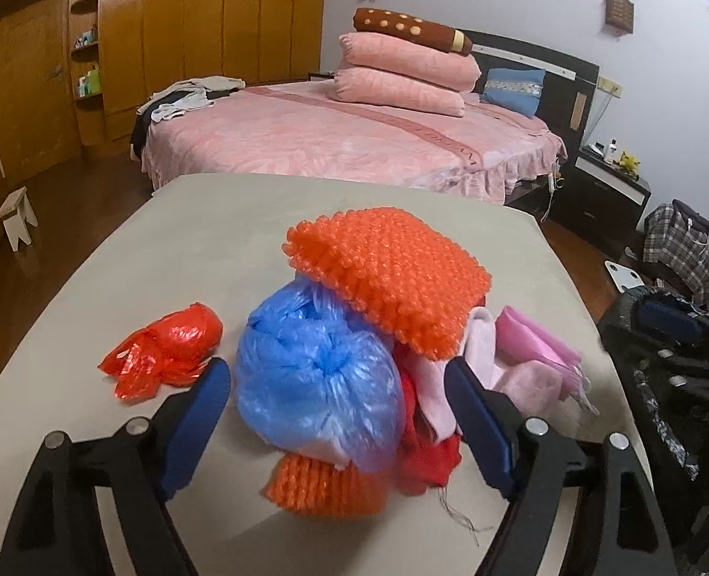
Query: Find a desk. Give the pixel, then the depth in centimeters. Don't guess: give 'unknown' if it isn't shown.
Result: (210, 230), 34cm
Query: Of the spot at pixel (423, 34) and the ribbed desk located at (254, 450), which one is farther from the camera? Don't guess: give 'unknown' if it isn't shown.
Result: unknown
